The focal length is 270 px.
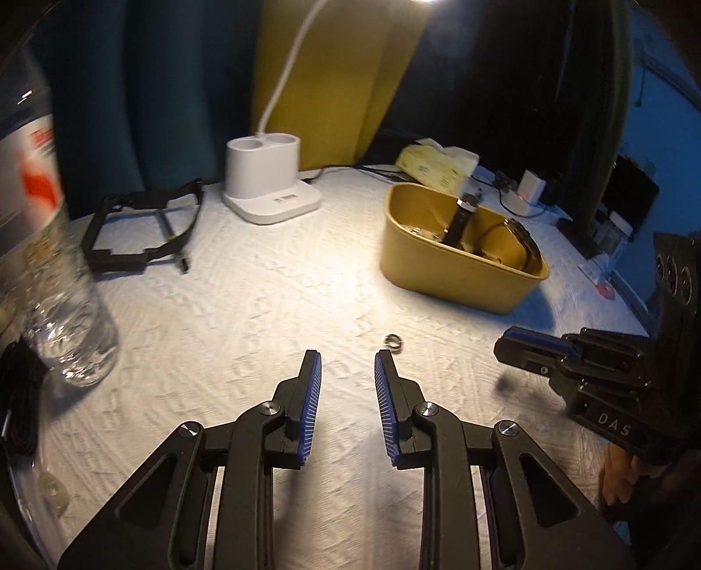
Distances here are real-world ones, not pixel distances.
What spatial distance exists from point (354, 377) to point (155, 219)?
271 millimetres

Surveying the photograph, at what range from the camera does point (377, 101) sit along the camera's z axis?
35.0 cm

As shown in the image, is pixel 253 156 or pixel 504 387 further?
pixel 253 156

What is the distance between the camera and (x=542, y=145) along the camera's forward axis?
2.349ft

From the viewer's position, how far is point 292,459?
0.066m

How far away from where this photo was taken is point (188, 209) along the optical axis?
26.7 centimetres

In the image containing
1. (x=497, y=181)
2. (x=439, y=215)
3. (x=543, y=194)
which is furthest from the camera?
(x=497, y=181)

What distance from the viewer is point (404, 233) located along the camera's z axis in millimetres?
194

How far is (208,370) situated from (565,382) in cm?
20.5

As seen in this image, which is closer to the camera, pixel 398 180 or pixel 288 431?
pixel 288 431

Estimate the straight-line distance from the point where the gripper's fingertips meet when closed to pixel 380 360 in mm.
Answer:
24

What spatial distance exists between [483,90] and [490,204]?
0.818 m

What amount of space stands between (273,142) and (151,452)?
30.6cm

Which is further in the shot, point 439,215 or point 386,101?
point 386,101

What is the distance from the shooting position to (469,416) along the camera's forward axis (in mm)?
151

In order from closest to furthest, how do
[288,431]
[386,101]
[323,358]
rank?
[288,431] < [323,358] < [386,101]

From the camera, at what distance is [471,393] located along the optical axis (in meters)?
0.164

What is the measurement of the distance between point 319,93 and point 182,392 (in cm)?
36.6

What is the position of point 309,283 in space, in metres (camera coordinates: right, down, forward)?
(-0.030, -0.003, 0.215)

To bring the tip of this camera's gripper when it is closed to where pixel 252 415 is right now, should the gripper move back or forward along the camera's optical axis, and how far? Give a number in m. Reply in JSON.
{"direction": "back", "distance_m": 0.056}

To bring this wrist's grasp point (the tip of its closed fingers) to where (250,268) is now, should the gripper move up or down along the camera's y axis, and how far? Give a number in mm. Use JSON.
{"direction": "up", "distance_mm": 50}

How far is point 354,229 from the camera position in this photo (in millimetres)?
287

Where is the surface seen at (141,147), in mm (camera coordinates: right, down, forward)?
(-253, -172, 227)

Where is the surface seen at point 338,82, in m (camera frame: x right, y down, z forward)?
(-0.012, -0.276, 0.288)

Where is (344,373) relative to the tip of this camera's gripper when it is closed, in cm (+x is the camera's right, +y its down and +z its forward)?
(-0.1, 2.0, 3.2)

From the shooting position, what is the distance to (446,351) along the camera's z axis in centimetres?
18.8

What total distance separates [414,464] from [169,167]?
383mm
